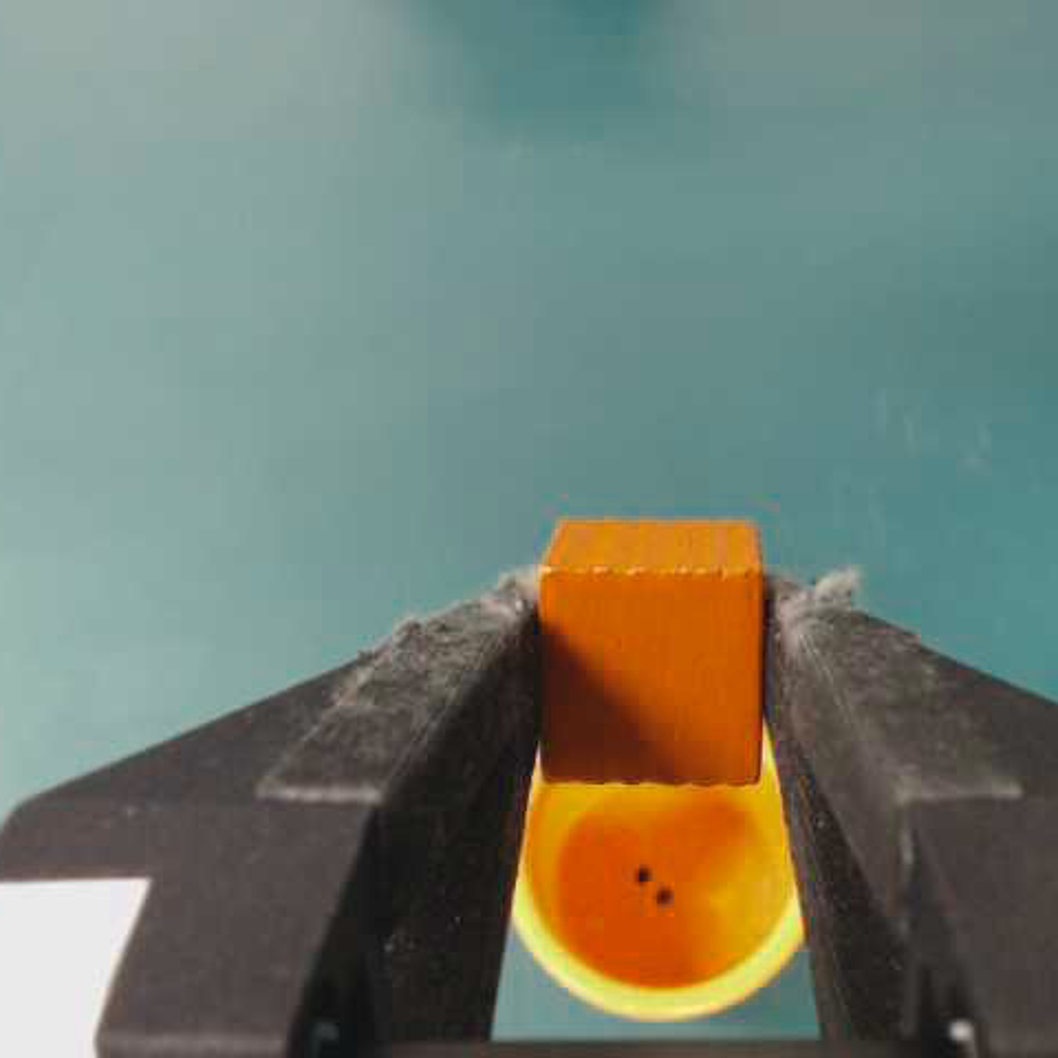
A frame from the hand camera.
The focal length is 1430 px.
Query: In this image, which is closer: the yellow-orange cup or the small orange block? Format: JSON
Result: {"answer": "small orange block"}
Query: How wide does the small orange block measure, in m? Roughly is fine. Format: JSON
Result: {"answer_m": 0.02}
